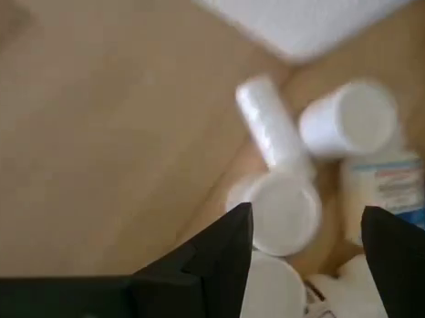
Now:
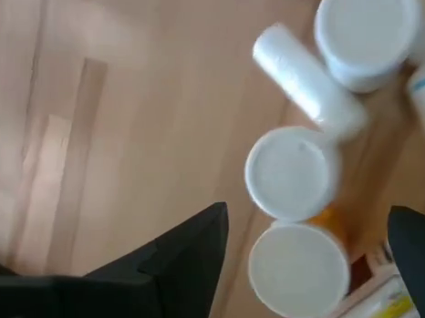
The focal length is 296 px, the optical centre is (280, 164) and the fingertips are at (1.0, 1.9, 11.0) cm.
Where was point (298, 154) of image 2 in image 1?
[296, 199]
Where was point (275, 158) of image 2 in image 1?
[277, 197]
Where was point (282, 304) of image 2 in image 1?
out of view
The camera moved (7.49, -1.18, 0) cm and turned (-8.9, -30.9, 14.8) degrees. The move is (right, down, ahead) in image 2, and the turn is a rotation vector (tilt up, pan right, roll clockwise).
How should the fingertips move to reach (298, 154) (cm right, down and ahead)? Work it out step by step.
Match in image 1: (296, 199)
Lens distortion: small
With the camera's turn undone = (296, 199) rotated by (8.9, 30.9, -14.8) degrees = (482, 124)
Disparity in x = 482 − 298 = 184 px
Pixels from centre = 482 − 280 = 202 px
Depth = (focal length × move right − pixels from centre × move ahead) ÷ disparity = (296 × 7.49 − 202 × 0) ÷ 184 = (2217.04 − 0) ÷ 184 = 2217.04 ÷ 184 = 12.0 cm
Right of the camera = (x − centre x) × depth ÷ focal length = (298 − 280) × 12.0 ÷ 296 = 0.7 cm
Down from the camera = (y − centre y) × depth ÷ focal length = (154 − 164) × 12.0 ÷ 296 = -0.4 cm
Offset = (right, down, depth) − fingertips = (0.7, -0.4, 12.0) − (1.0, 1.9, 11.0) = (-0.3, -2.3, 1.0) cm
Would the fingertips close on that exact spot? no
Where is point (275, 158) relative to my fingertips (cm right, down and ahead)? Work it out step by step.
Match in image 1: (277, 197)
Lens distortion: small
With the camera's turn undone = (277, 197) rotated by (8.9, 30.9, -14.8) degrees = (455, 128)
Disparity in x = 455 − 275 = 180 px
Pixels from centre = 455 − 280 = 175 px
Depth = (focal length × move right − pixels from centre × move ahead) ÷ disparity = (296 × 7.49 − 175 × 0) ÷ 180 = (2217.04 − 0) ÷ 180 = 2217.04 ÷ 180 = 12.3 cm
Right of the camera = (x − centre x) × depth ÷ focal length = (275 − 280) × 12.3 ÷ 296 = -0.2 cm
Down from the camera = (y − centre y) × depth ÷ focal length = (158 − 164) × 12.3 ÷ 296 = -0.2 cm
Offset = (right, down, depth) − fingertips = (-0.2, -0.2, 12.3) − (1.0, 1.9, 11.0) = (-1.2, -2.1, 1.3) cm
Would the fingertips close on that exact spot? no
